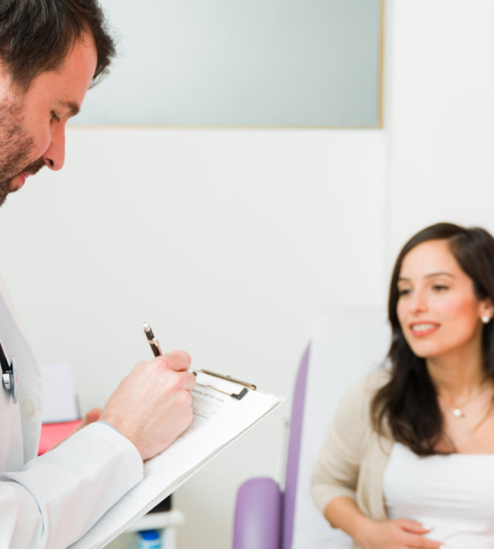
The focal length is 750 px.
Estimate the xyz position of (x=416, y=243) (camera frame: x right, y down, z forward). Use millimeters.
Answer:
(311, -55, 1395)

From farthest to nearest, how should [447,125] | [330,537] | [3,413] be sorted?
[447,125] > [330,537] > [3,413]

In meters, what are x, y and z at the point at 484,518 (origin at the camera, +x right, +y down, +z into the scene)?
(0.39, 0.40, 1.23)

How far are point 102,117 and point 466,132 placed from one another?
910 millimetres

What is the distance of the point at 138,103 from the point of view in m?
1.97

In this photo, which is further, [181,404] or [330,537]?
[330,537]

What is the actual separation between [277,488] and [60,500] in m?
0.79

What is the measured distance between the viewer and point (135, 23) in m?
1.95

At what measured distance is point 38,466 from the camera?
68 cm

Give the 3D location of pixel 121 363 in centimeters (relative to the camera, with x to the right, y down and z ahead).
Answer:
(-33, 23, 195)

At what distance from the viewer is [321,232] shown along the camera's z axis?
1.94 m

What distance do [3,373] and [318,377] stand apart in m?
0.90

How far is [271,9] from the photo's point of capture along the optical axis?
195 centimetres

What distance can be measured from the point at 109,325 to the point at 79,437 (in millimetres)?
1244

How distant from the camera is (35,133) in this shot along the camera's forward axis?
749mm

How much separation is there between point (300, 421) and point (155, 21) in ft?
3.56

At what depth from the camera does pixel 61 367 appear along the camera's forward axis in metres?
1.68

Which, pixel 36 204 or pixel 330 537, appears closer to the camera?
pixel 330 537

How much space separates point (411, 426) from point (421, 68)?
844 millimetres

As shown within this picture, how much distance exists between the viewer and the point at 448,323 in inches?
52.3

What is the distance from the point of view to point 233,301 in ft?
6.40

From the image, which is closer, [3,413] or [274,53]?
[3,413]

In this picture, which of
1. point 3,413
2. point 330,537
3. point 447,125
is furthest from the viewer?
point 447,125
